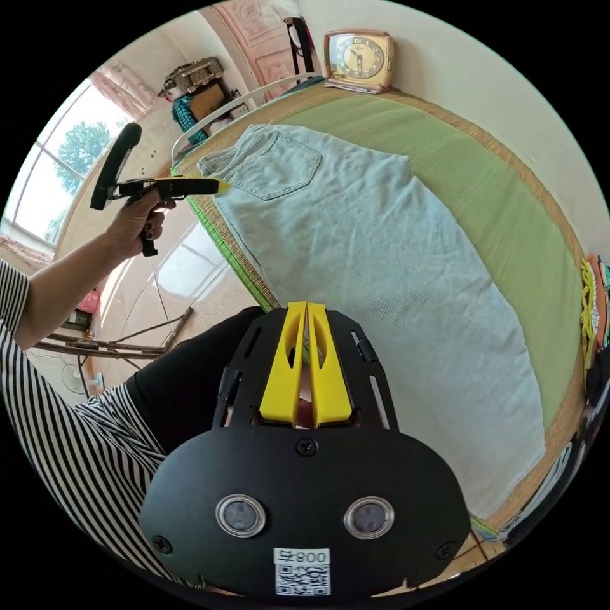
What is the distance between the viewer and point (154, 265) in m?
1.110

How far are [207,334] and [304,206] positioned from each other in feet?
0.831

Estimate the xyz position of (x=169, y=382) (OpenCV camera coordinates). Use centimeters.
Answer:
(-18.8, 9.8, 18.9)

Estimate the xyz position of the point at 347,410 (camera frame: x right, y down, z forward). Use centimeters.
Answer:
(1.5, 3.7, 6.0)

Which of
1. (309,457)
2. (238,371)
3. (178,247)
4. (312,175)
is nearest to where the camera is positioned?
(309,457)

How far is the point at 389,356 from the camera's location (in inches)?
7.45

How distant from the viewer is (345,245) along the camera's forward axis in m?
0.228

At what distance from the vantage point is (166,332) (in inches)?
36.08

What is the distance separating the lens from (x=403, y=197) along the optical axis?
0.221m

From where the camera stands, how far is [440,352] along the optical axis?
17.7 cm

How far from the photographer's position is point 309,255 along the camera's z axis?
23.2 cm

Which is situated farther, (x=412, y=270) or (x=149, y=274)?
(x=149, y=274)

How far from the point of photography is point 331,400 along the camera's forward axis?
0.209 ft

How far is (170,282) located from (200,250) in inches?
12.63

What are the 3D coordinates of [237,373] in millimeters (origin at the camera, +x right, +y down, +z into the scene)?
(-30, 27, 71)

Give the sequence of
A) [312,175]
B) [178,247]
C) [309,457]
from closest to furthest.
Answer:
[309,457]
[312,175]
[178,247]

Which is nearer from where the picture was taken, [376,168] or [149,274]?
[376,168]

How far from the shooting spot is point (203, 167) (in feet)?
1.012

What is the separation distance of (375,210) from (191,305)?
41.70 inches

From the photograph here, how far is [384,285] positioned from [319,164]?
10.01 inches

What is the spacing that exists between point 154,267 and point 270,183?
1440 millimetres

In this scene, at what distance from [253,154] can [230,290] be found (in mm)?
701

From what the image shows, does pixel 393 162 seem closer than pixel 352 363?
No
